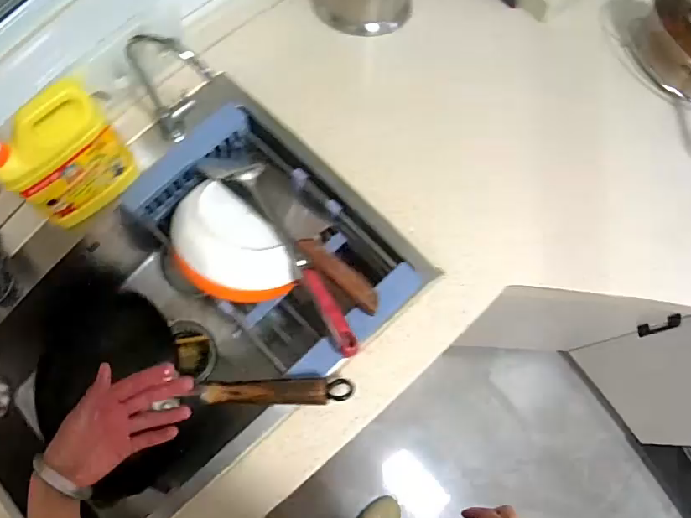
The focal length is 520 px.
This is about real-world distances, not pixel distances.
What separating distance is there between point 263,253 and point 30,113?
332 mm

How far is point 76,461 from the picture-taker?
39.7 centimetres

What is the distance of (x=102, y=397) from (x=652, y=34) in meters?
0.988

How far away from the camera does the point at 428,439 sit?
1378 mm

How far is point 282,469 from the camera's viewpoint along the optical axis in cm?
59.0

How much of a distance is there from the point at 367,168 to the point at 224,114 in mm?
225

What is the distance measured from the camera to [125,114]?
0.700 m

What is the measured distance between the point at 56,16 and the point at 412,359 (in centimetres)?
70.4

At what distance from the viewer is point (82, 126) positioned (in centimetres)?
52.3

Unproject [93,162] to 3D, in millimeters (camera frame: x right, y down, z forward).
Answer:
(-303, -128, 574)

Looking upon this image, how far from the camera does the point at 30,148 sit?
49.3 cm

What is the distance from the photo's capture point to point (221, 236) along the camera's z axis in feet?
2.070

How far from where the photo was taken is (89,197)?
0.626 metres

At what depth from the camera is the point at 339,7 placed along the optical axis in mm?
766

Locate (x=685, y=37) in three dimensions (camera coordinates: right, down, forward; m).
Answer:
(0.608, -0.425, 0.720)

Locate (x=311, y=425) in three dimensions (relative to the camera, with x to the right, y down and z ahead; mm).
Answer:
(-40, 201, 601)
